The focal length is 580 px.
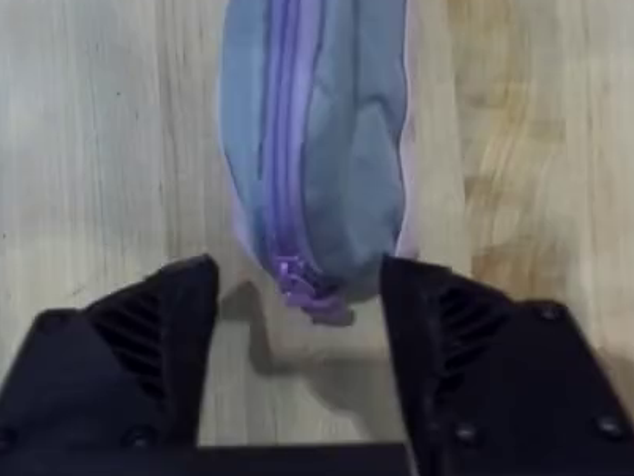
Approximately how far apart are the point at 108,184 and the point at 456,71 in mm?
169

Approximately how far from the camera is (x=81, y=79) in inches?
10.74

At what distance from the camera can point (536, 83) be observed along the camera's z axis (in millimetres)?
262

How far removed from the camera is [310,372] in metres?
0.26

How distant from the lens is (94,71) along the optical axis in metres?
0.27

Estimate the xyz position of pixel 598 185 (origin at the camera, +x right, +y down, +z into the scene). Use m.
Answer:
(0.123, -0.023, 0.258)

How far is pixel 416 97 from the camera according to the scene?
264 mm

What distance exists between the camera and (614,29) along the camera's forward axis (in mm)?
261

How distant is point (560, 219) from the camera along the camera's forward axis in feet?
0.85

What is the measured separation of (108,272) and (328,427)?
0.404ft

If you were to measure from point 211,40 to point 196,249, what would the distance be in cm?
9.9

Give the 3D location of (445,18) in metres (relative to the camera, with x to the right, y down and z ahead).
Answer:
(0.058, -0.101, 0.266)

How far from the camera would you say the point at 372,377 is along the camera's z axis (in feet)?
0.85

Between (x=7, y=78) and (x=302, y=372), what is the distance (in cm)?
20.0

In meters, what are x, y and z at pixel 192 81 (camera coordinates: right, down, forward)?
(-0.059, -0.074, 0.270)

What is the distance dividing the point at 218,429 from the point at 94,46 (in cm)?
19.0

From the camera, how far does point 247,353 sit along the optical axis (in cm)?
26.2

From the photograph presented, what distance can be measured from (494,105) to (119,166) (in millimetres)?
175
